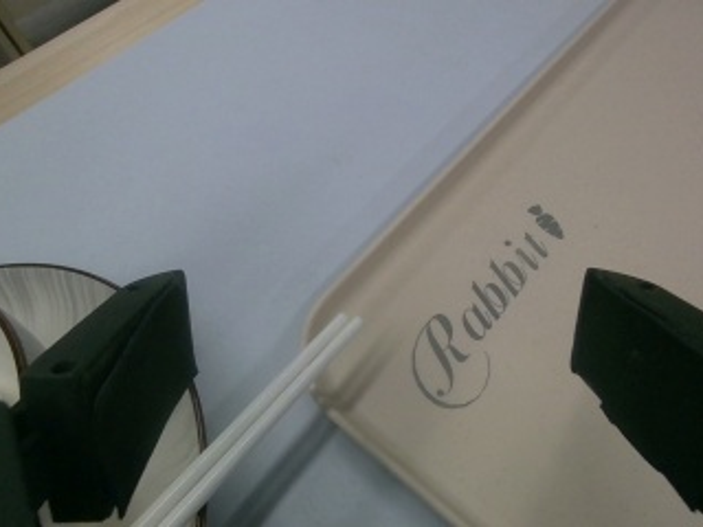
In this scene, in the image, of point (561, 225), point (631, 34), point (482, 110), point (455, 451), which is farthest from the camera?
point (631, 34)

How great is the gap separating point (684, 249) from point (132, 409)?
0.218 meters

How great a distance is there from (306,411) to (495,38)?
246 mm

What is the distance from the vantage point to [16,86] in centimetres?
33.6

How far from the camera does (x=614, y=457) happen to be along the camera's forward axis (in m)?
0.160

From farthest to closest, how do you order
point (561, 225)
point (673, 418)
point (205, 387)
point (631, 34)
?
point (631, 34) > point (561, 225) > point (205, 387) > point (673, 418)

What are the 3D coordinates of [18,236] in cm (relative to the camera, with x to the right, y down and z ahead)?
(-16.7, -1.4, 23.2)

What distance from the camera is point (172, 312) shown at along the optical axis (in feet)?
0.293

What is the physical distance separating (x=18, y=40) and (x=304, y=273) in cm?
140.1

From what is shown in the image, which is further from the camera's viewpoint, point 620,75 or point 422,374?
point 620,75

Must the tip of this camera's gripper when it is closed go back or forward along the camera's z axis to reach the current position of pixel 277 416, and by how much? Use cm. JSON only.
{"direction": "forward", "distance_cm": 5.2}

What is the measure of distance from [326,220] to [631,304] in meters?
0.157

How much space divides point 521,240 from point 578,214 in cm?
3.0

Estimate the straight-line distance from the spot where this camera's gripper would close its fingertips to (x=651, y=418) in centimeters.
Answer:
5.8

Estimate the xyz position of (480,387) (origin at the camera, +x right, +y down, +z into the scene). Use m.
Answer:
(0.047, 0.045, 0.175)

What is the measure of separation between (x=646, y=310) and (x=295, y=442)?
12.8 cm

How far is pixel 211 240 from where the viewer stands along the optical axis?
22.3 centimetres

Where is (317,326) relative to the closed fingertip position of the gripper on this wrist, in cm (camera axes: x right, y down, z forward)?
(-1.9, 1.7, 7.2)

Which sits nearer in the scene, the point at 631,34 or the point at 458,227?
the point at 458,227

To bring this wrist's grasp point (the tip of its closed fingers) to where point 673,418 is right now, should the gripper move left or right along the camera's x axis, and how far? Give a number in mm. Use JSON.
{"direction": "right", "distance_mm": 43}

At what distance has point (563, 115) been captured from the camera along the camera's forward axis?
0.813ft

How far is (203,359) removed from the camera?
0.191m

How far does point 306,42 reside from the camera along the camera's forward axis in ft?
0.987

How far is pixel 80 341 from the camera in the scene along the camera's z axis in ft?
0.232

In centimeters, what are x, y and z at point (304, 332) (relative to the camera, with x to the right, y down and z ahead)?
(-1.8, 2.6, 18.1)

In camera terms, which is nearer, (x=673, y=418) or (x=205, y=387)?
(x=673, y=418)

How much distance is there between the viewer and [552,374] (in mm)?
177
